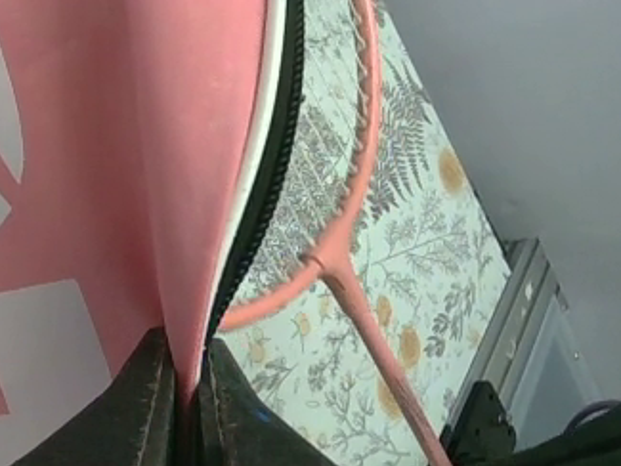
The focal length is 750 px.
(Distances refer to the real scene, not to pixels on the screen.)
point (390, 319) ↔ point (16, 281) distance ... 42.7cm.
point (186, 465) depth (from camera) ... 10.6cm.
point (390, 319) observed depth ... 55.2cm.
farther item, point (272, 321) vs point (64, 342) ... Point (272, 321).
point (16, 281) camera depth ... 14.4cm.
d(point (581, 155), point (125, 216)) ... 62.6cm.
